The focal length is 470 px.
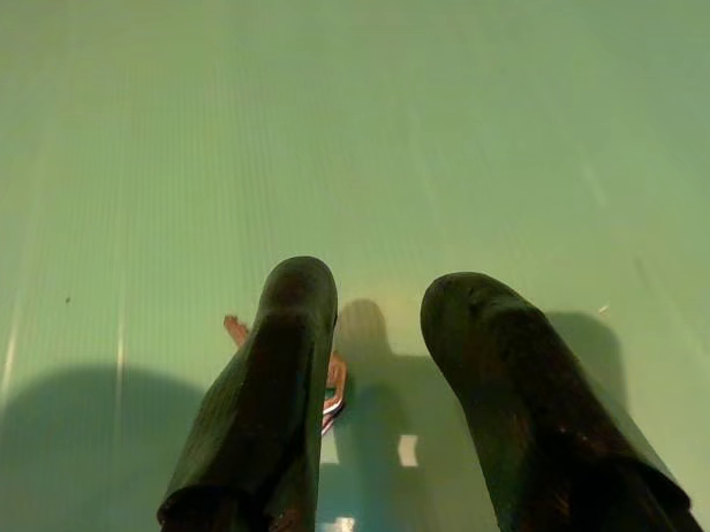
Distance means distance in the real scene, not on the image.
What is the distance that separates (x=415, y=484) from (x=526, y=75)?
168 mm

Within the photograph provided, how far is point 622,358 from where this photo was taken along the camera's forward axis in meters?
0.132

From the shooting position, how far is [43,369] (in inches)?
6.36

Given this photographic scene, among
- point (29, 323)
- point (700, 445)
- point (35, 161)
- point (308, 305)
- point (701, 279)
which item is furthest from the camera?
point (35, 161)

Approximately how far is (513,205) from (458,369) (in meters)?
0.092

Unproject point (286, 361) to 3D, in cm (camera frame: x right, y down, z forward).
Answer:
(-1.0, 1.3, 6.6)

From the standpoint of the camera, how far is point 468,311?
8.3 cm

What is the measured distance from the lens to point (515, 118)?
0.186 metres

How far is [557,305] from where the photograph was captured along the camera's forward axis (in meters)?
0.143

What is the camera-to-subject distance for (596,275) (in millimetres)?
146

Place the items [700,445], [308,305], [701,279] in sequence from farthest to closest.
[701,279], [700,445], [308,305]

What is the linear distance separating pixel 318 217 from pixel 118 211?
8.8 cm

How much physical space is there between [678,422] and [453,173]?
104 mm

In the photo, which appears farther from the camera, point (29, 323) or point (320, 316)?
point (29, 323)

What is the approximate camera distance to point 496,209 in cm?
16.4

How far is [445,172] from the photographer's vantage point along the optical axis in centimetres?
17.6

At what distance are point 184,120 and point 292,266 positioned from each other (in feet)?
0.504

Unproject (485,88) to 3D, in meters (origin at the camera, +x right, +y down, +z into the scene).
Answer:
(0.055, -0.075, 0.197)

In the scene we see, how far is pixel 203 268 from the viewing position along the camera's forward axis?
0.558 feet

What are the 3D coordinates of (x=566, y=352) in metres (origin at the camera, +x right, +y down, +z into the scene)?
(0.031, 0.013, 0.069)

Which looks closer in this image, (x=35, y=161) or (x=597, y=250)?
(x=597, y=250)

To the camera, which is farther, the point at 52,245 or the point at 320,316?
the point at 52,245

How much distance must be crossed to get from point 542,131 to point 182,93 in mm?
167
